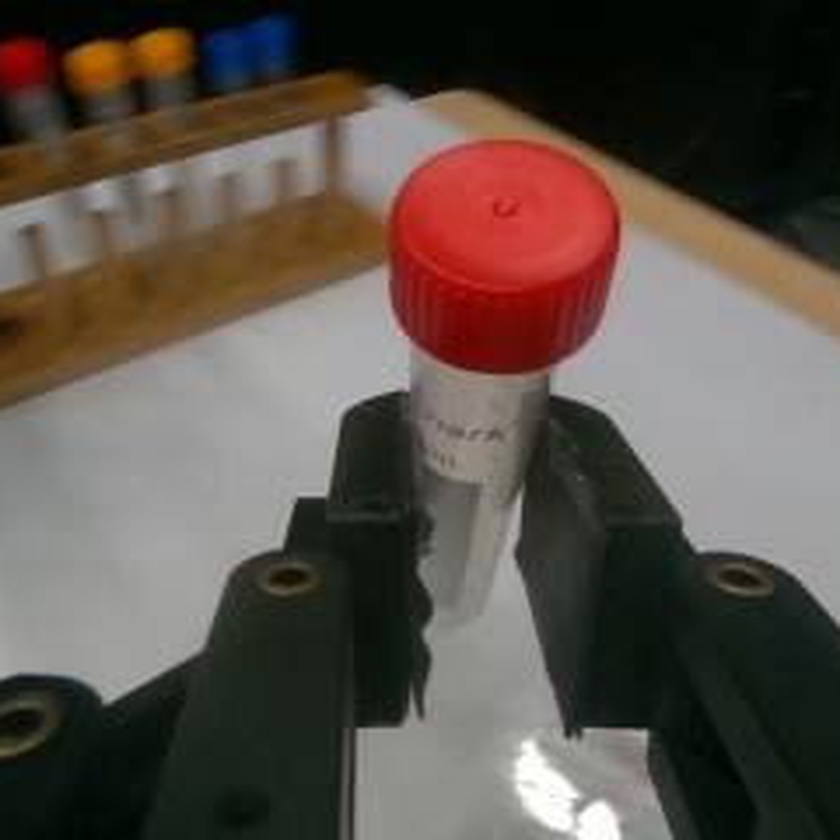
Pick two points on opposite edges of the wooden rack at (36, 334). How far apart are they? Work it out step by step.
Actual size ≈ 9.0 cm
Opposite edges: (118, 150), (166, 343)
Size in pixels = √((166 − 118)² + (343 − 150)²) = 199 px
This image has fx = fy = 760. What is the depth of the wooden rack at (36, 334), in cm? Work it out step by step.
Distance = focal length × actual size / size in pixels = 760 × 9.0 / 199 = 34.4 cm
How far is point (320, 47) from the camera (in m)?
1.25
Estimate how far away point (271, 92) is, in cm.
38.1
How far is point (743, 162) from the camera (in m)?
1.52
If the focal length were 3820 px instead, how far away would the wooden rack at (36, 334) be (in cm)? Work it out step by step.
Distance = focal length × actual size / size in pixels = 3820 × 9.0 / 199 = 172.8 cm
